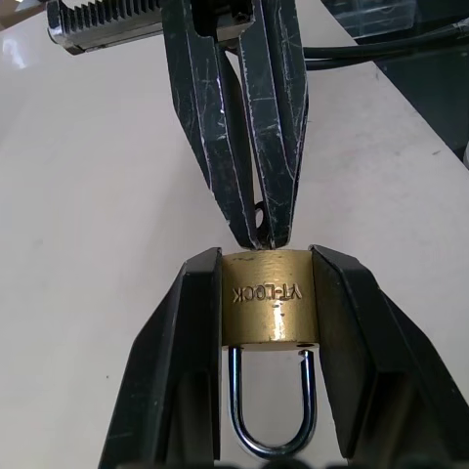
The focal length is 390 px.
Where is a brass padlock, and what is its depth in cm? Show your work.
Position in the image: (268, 292)
Endpoints: (270, 250), (270, 349)
Apparent span = 349 − 250 = 99 px
Physical span ≈ 2.3 cm
Depth = focal length × physical span / apparent span = 390 × 2.3 / 99 = 9.1 cm
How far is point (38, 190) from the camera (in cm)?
35.5
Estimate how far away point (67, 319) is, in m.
0.273
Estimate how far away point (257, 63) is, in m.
0.086
